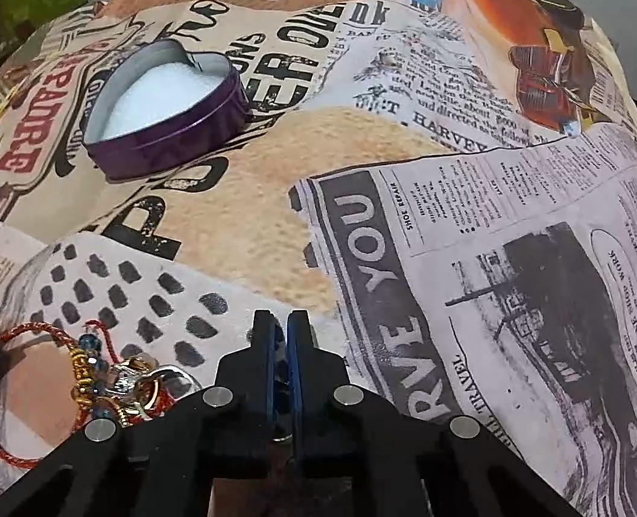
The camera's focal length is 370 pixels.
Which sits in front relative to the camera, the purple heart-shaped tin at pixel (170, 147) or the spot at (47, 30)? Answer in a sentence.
It looks like the purple heart-shaped tin at pixel (170, 147) is nearer.
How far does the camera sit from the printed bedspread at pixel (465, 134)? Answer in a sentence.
The camera is 19.6 cm from the printed bedspread at pixel (465, 134).
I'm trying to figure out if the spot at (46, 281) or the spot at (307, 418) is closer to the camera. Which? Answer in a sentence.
The spot at (307, 418) is nearer.
